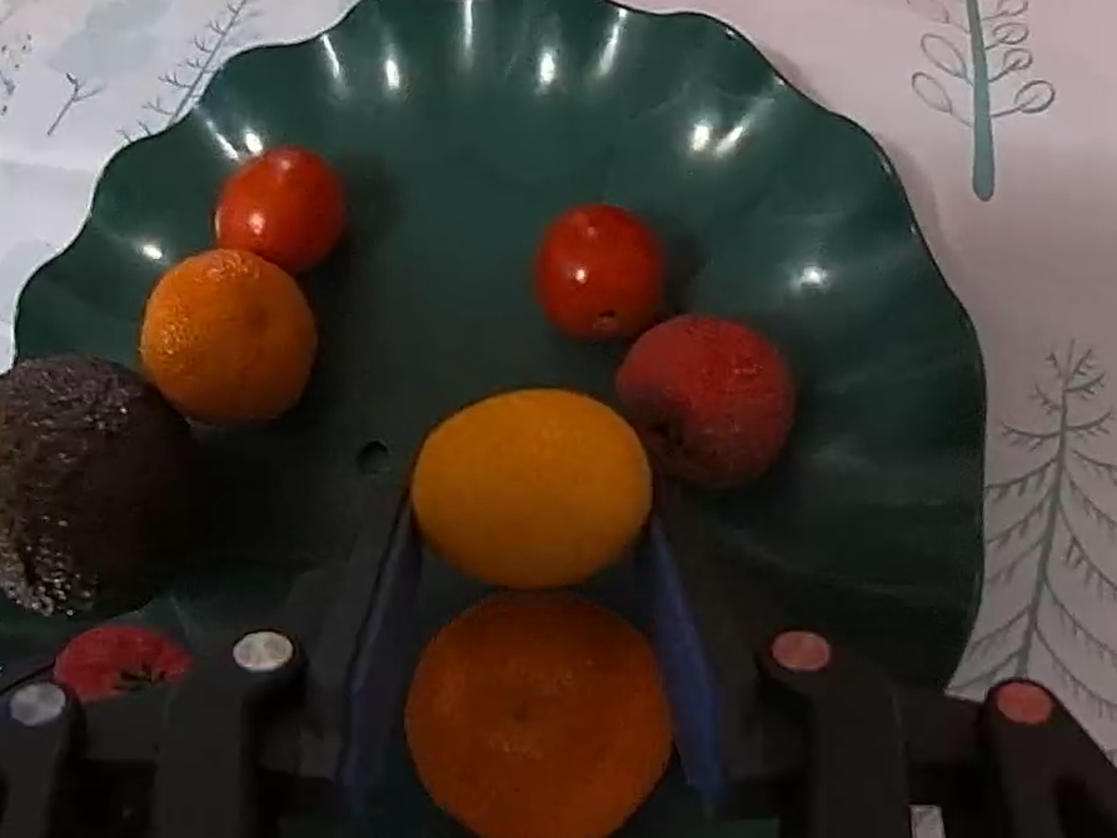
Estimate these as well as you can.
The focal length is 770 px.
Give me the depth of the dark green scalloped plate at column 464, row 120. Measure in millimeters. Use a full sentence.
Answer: Looking through the camera, the dark green scalloped plate at column 464, row 120 is about 190 millimeters away.
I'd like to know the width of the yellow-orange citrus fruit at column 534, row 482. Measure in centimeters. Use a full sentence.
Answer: A grasp on the yellow-orange citrus fruit at column 534, row 482 requires a jaw opening of about 3.5 centimeters.
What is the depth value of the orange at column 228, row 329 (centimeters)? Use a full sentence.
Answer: The orange at column 228, row 329 lies at roughly 15.1 centimeters from the camera.
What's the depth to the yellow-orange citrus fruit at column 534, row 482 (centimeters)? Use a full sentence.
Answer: The distance from the camera to the yellow-orange citrus fruit at column 534, row 482 is 10.4 centimeters.
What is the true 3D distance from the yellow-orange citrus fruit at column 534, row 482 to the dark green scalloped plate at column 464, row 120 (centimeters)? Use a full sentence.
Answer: Measured in 3D, the distance from the yellow-orange citrus fruit at column 534, row 482 to the dark green scalloped plate at column 464, row 120 is 11.3 centimeters.
